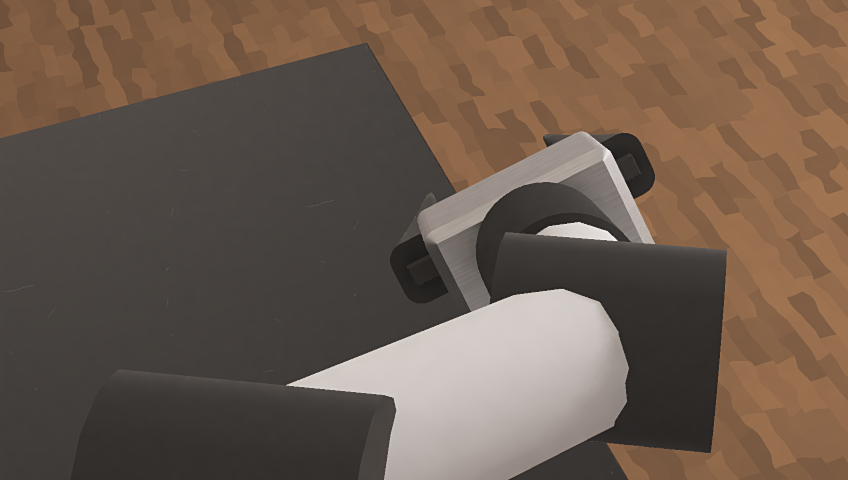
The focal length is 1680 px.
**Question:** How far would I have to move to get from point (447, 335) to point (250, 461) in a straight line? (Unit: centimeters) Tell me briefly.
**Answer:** 8 centimetres

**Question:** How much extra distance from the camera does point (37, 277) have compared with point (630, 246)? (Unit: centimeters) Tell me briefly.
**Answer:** Approximately 80 centimetres.

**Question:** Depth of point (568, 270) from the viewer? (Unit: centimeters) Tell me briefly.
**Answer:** That's 47 centimetres.

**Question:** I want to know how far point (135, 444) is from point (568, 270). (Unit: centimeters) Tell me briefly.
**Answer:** About 15 centimetres.

